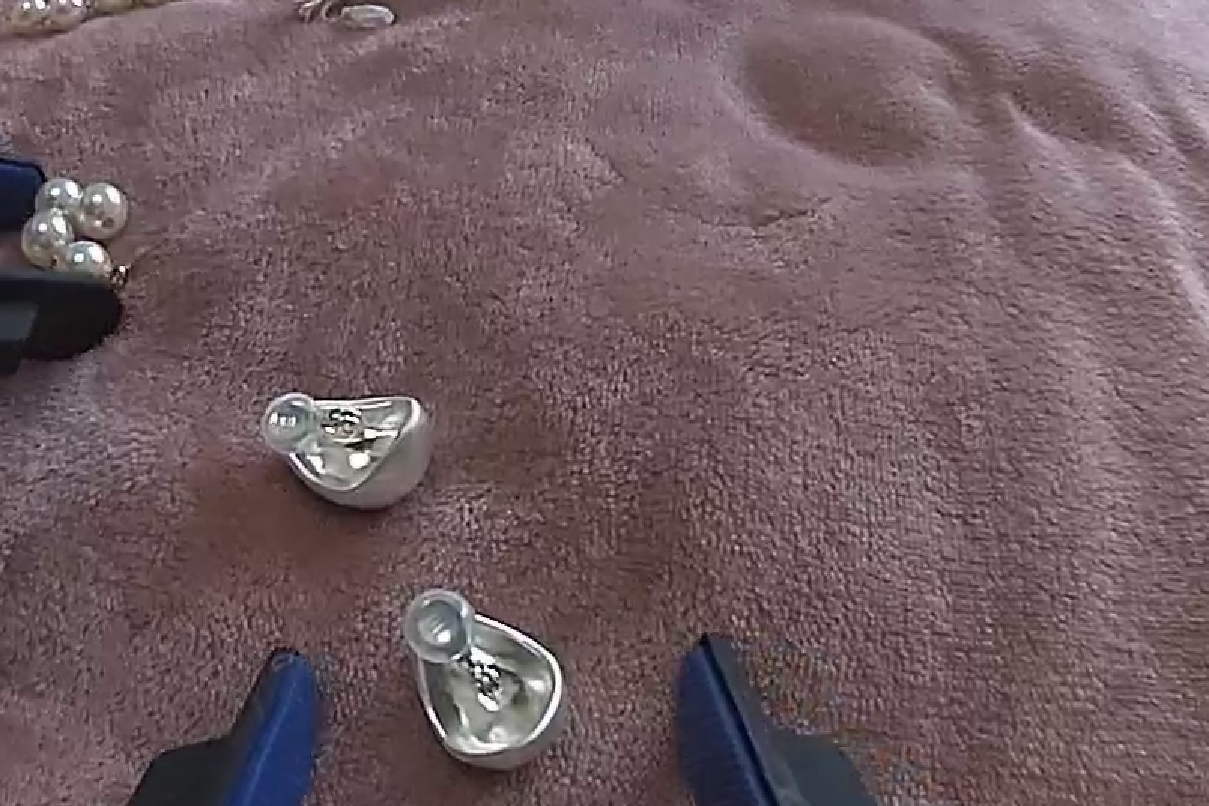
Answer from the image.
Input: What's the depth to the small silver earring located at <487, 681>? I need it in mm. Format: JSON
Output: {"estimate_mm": 119}
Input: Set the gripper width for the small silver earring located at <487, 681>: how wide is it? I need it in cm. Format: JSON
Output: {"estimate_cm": 2.3}
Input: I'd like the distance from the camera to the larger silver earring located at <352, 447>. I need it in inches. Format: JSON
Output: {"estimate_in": 5.3}
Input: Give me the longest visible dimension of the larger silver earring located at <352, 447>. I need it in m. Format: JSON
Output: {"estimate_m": 0.025}
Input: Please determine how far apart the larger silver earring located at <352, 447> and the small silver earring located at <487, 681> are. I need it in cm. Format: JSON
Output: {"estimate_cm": 4.0}
